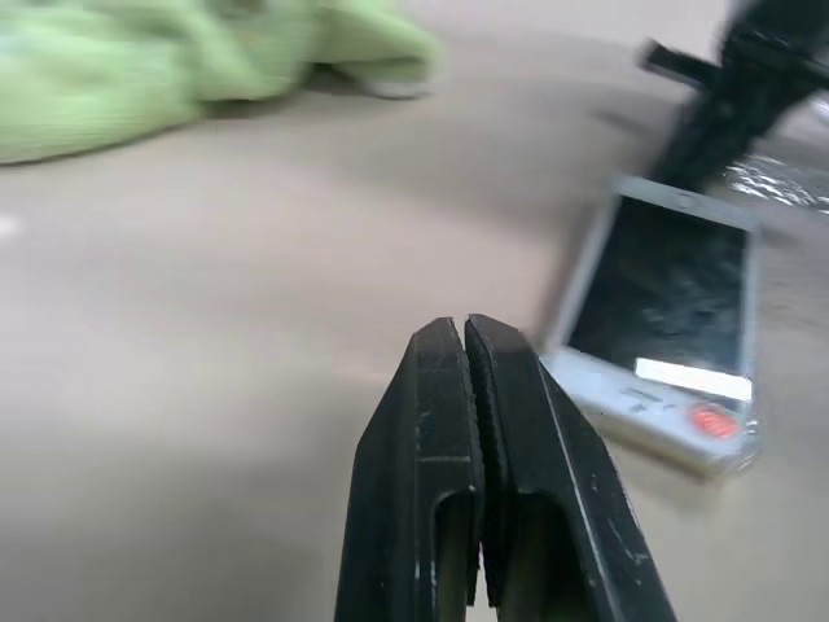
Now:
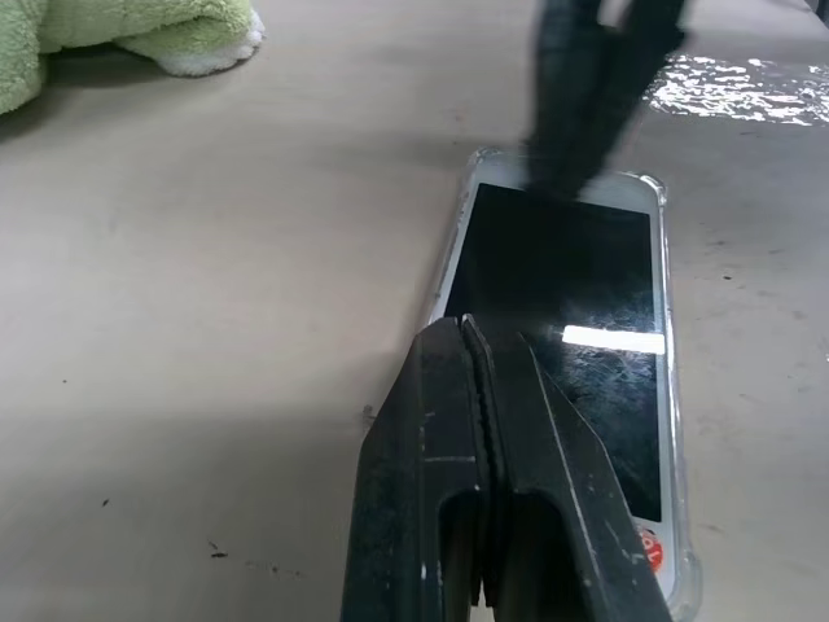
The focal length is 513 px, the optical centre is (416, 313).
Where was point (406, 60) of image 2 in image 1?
[543, 115]
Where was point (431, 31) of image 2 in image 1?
[563, 99]
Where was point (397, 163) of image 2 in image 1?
[537, 182]
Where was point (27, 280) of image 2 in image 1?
[284, 205]
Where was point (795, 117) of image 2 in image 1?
out of view
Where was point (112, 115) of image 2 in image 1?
[330, 113]
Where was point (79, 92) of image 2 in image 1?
[305, 94]
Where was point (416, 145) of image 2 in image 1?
[551, 174]
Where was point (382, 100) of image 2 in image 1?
[526, 139]
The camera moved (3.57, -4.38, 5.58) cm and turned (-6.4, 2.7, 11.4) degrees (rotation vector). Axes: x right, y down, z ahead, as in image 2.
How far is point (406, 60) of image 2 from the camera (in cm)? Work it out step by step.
Same point in image 1: (543, 115)
Lens distortion: small
Corrected for the turn = (543, 115) rotated by (6.4, -2.7, -11.4) degrees = (475, 28)
Disparity in x = 475 - 406 = 69 px
Pixels from centre = 475 - 416 = 59 px
Depth = (focal length * move right - pixels from centre * move ahead) / disparity = (513 * 3.57 - 59 * 5.58) / 69 = (1831.41 - 329.22) / 69 = 1502.19 / 69 = 21.8 cm
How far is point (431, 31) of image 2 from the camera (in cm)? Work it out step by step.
Same point in image 1: (563, 99)
Lens distortion: small
Corrected for the turn = (563, 99) rotated by (6.4, -2.7, -11.4) degrees = (492, 7)
Disparity in x = 492 - 431 = 61 px
Pixels from centre = 492 - 416 = 76 px
Depth = (focal length * move right - pixels from centre * move ahead) / disparity = (513 * 3.57 - 76 * 5.58) / 61 = (1831.41 - 424.08) / 61 = 1407.33 / 61 = 23.1 cm
